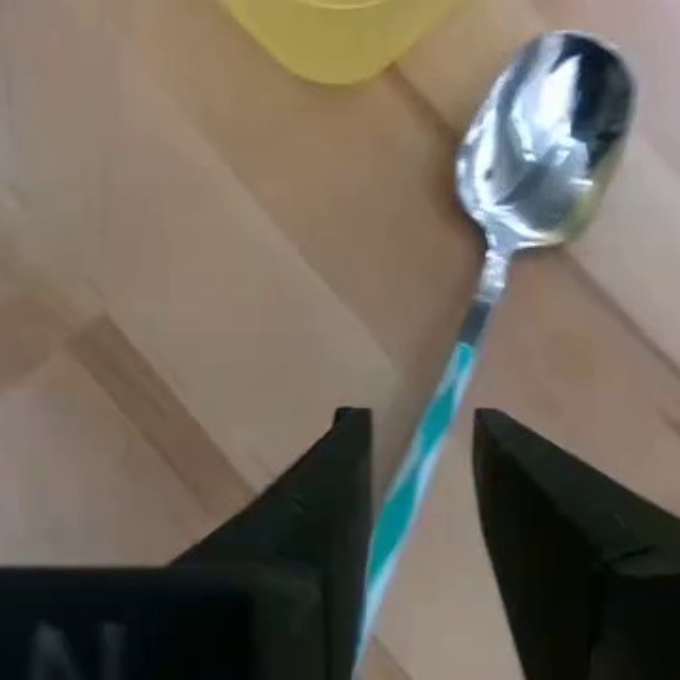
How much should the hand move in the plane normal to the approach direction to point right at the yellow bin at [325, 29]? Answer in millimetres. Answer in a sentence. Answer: The sideways and vertical offset from the gripper's axis to the yellow bin at [325, 29] is 23 millimeters to the left and 73 millimeters up.
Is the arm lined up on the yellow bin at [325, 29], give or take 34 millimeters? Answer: No
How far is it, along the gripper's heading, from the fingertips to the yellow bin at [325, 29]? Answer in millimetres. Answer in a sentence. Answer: Depth-wise, along the approach, the yellow bin at [325, 29] lies in front of the fingers by 70 millimeters.
